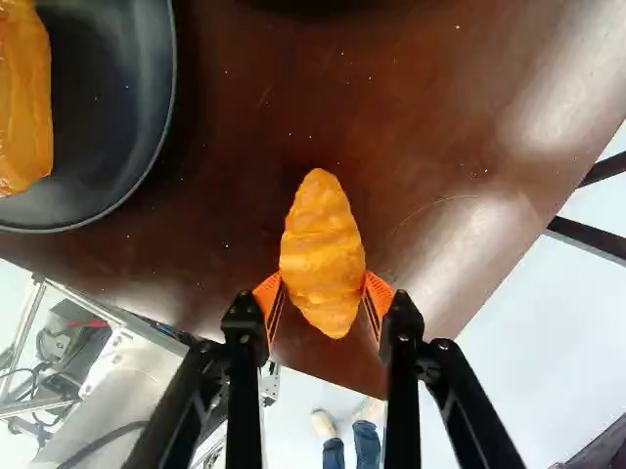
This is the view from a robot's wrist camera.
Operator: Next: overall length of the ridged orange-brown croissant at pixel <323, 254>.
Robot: 0.123 m
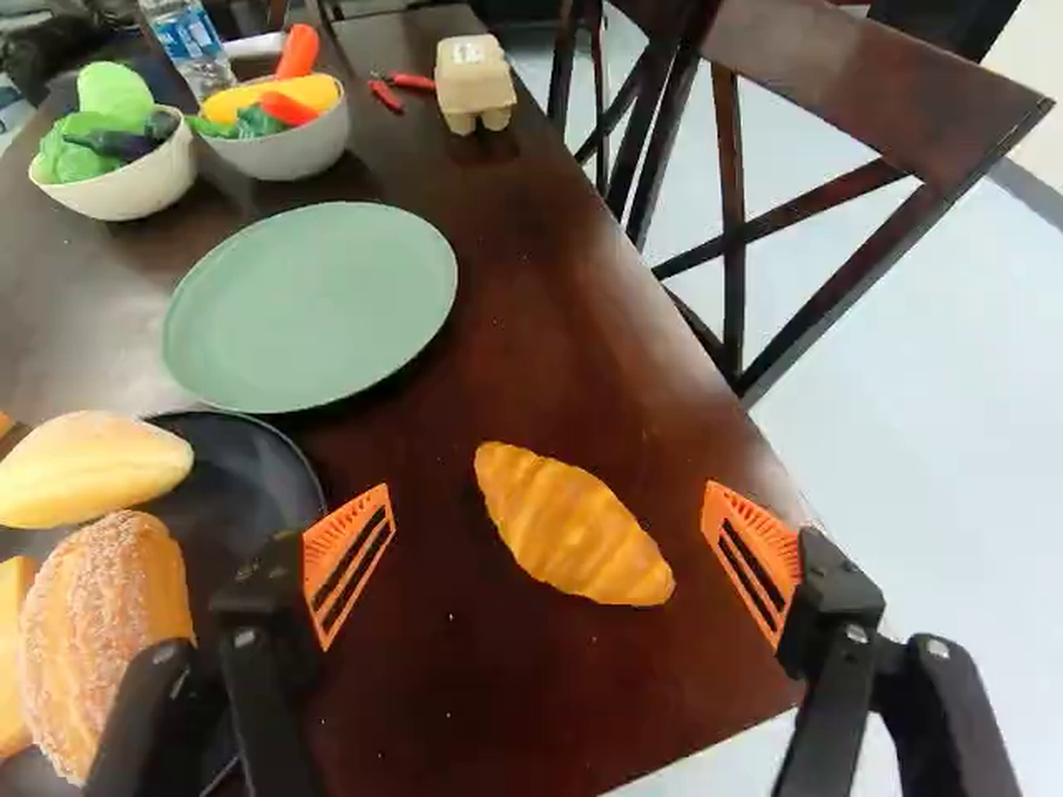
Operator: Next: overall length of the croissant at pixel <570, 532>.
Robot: 0.134 m
